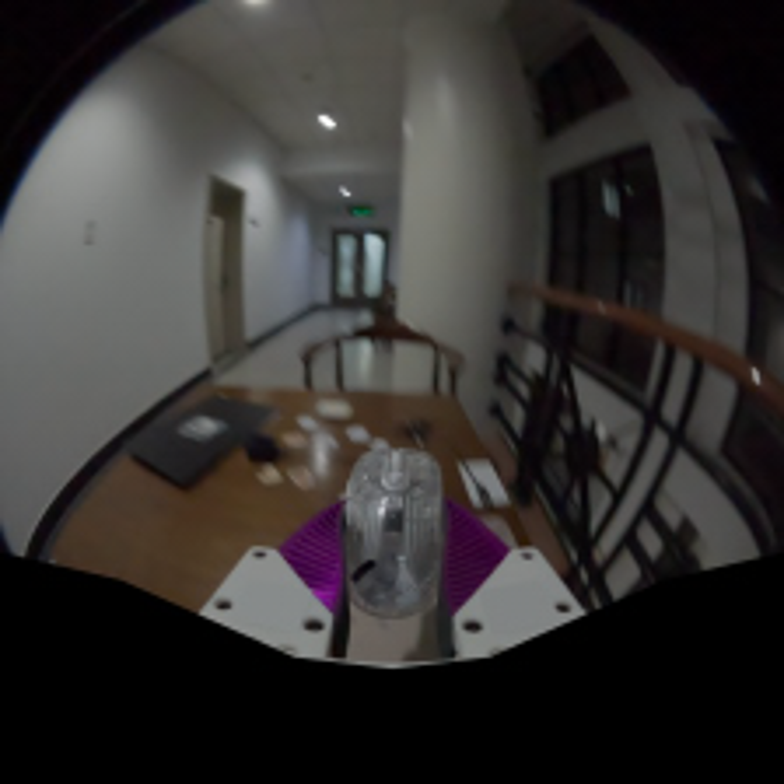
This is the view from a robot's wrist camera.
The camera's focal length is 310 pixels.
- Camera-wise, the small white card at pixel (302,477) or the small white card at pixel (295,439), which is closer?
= small white card at pixel (302,477)
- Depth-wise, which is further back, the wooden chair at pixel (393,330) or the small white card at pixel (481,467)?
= wooden chair
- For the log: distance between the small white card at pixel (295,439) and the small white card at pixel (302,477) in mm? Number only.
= 122
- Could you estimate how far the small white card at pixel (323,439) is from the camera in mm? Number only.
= 572
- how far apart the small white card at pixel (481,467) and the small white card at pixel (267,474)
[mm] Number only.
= 359
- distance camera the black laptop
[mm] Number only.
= 461
